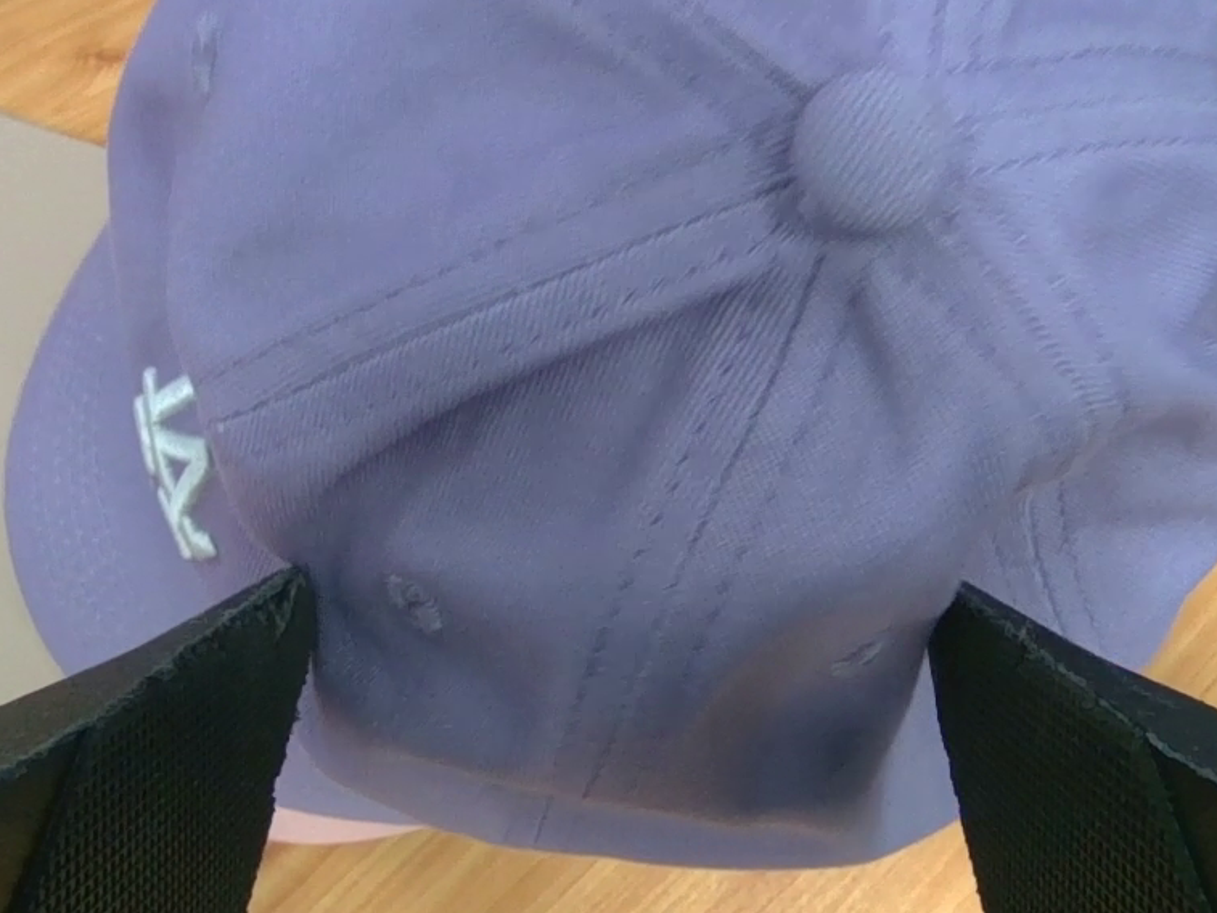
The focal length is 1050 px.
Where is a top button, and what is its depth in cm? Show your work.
Pixel: (868, 135)
Edge pixels: (870, 69), (870, 235)
Size in the image = 235 - 69 = 166 px
Actual size ≈ 1.5 cm
Depth = focal length · actual size / size in the image = 1050 · 1.5 / 166 = 9.5 cm
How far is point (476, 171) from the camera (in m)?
0.105
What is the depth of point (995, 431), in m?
0.106
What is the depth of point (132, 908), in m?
0.095
